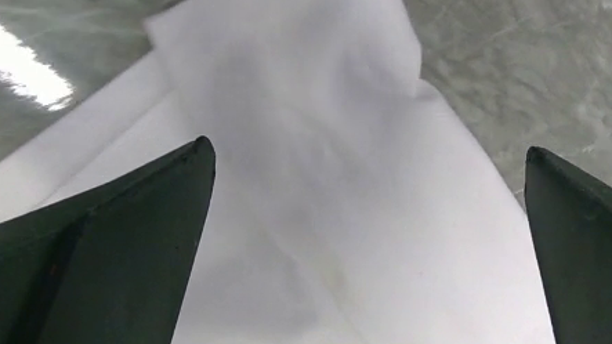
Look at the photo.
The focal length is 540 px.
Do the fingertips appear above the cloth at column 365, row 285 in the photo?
Yes.
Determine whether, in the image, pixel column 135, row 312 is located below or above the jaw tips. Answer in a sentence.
Pixel column 135, row 312 appears below the jaw tips in the image.
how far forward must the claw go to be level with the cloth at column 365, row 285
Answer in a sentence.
In the gripper's forward direction, the gap from the tips to the cloth at column 365, row 285 measures 0.8 in.
